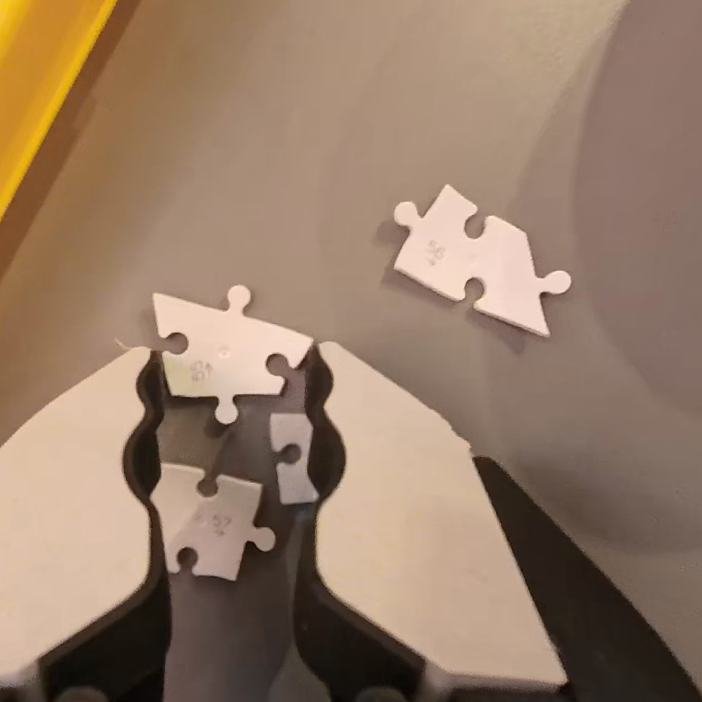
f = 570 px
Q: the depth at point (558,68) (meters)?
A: 0.158 m
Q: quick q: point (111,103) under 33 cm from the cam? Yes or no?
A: yes
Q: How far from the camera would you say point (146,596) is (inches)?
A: 2.5 in
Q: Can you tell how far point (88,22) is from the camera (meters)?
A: 0.107 m
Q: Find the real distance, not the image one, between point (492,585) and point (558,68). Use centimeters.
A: 13.2 cm
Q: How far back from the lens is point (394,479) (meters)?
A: 0.090 m
